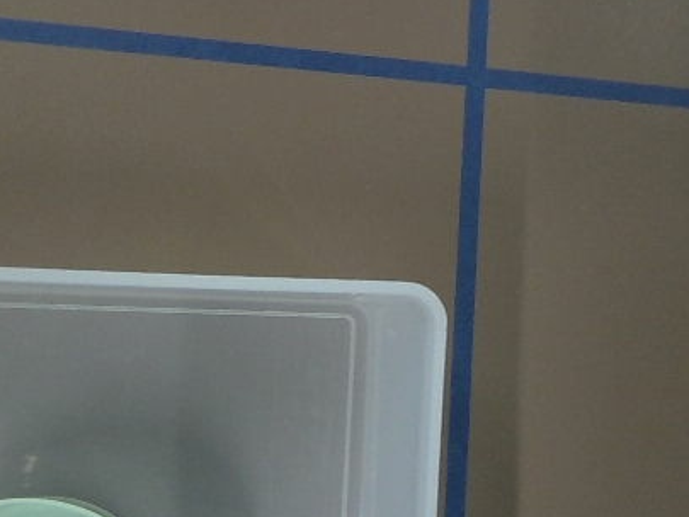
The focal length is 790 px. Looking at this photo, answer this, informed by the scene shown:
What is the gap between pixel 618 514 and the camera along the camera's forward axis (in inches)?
15.39

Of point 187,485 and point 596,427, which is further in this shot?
point 596,427

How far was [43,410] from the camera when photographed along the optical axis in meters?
0.354

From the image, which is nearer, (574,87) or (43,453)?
(43,453)

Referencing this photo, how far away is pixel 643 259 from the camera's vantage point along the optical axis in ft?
1.298

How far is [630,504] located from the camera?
15.43 inches

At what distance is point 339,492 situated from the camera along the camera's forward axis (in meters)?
0.370

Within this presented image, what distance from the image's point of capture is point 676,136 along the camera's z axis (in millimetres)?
400

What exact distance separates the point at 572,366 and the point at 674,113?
0.141 metres

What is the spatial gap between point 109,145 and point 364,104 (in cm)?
12.0

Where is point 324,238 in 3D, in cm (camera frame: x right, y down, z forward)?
(-1.0, -0.9, 37.3)

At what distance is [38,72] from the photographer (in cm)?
35.7

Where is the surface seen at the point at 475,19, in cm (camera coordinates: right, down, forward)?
(6.5, -11.9, 38.6)

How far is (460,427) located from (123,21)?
0.811 feet

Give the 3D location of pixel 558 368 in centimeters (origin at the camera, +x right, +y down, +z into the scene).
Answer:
(10.5, 5.4, 38.8)

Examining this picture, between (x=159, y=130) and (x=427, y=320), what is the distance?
0.163 metres

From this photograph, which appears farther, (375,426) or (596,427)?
(596,427)

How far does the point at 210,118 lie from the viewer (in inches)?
14.45

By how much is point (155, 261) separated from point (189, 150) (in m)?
0.053

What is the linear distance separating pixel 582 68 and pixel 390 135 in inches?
4.18

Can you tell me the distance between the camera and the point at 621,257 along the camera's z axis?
0.394 meters
